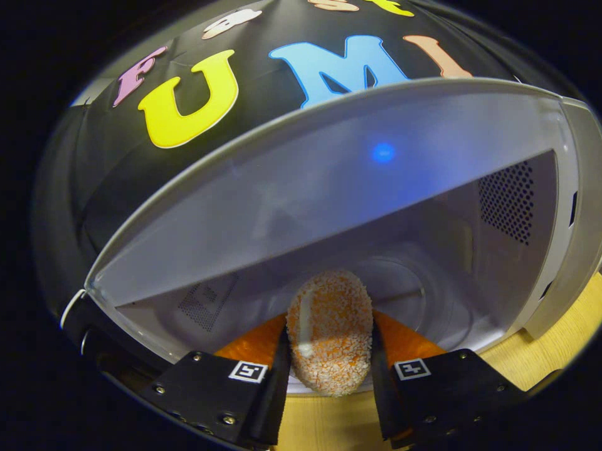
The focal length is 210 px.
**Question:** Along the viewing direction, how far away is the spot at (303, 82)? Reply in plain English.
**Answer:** 14.7 in, roughly.

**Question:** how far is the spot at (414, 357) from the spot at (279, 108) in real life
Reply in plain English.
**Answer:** Best guess: 20.4 in.

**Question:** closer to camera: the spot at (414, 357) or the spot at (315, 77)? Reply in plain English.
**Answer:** That's the spot at (414, 357).

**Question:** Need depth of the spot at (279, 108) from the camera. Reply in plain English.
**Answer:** 15.6 in from the camera.

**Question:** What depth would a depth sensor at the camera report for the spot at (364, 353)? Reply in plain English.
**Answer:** Close to 3.6 in.

